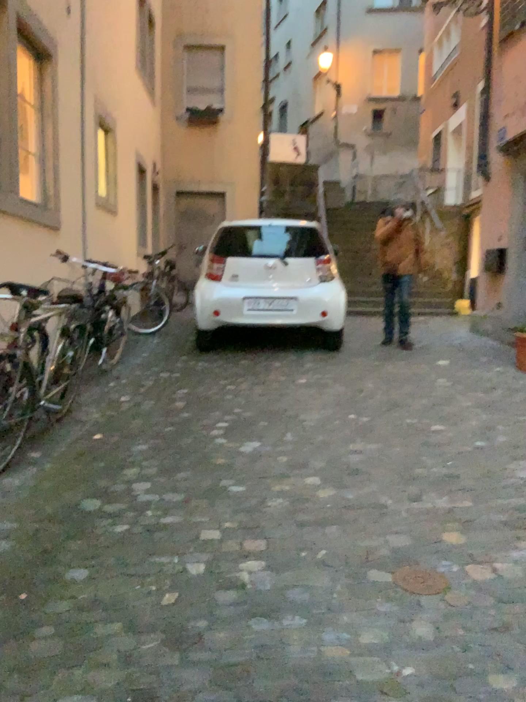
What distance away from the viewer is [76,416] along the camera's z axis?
13.3 ft

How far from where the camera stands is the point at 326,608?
77.8 inches

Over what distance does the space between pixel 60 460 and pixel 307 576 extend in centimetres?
173

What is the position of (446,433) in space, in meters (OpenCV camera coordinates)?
(1.18, 0.58, 3.74)

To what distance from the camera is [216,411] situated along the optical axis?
4.23m

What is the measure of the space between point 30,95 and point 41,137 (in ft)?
1.00

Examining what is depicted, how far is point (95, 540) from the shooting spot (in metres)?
2.44

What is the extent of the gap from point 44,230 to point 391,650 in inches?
152

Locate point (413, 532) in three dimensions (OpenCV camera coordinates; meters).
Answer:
(0.65, 0.80, 2.48)

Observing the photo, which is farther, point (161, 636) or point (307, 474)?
point (307, 474)

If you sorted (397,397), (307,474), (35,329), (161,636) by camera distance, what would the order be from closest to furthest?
(161,636) < (307,474) < (35,329) < (397,397)

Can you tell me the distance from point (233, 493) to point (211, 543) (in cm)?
48

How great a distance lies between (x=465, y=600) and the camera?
202 cm

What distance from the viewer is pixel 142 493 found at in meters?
2.89

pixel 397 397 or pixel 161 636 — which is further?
pixel 397 397

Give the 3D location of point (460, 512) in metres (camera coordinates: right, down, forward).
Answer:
(0.91, 0.77, 2.66)

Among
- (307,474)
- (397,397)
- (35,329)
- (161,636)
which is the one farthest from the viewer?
(397,397)

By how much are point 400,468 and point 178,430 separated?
1.47m

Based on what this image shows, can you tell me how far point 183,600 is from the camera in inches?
79.7

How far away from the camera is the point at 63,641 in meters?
1.83

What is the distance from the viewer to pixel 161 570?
2215mm

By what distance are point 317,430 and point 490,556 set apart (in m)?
1.63
